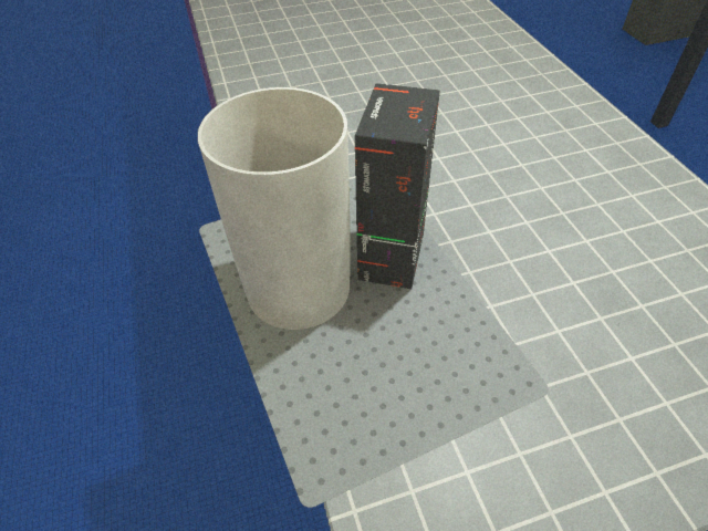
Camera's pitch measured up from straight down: 41 degrees
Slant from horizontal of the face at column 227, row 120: 90 degrees
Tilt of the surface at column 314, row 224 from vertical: 0 degrees
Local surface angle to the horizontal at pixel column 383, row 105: 0 degrees
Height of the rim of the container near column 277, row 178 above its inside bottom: 219 mm
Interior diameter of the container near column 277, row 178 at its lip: 125 mm
